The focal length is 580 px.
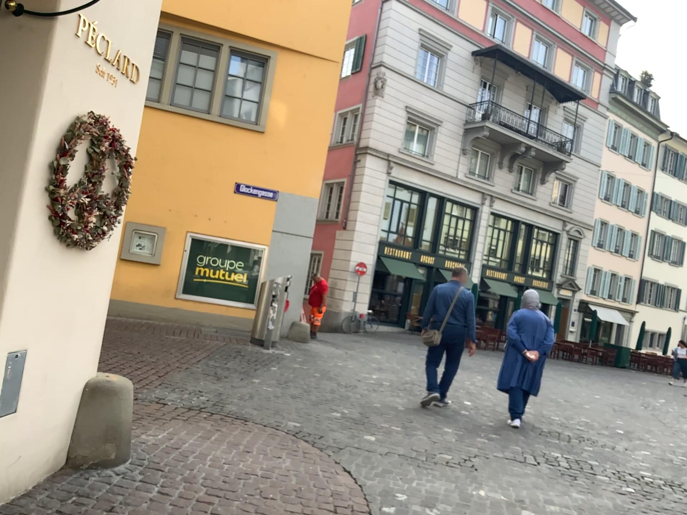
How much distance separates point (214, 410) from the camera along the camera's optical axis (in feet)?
16.4

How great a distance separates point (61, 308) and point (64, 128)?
87 cm

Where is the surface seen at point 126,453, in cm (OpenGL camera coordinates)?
(-125, -115, -340)

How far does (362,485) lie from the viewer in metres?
3.80

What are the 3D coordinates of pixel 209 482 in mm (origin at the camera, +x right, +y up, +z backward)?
(-748, -1307, -3346)

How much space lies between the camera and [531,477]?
4219 millimetres

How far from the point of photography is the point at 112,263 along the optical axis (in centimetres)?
326

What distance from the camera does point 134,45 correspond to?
10.2 ft

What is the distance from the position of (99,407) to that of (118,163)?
137 centimetres

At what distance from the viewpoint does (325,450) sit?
4.41 m

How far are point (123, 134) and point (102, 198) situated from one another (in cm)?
39

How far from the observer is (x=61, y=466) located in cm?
311

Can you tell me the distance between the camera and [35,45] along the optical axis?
2.44m

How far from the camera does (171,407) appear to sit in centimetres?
486

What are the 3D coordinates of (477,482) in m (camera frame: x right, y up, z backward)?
(0.98, -1.58, -4.05)
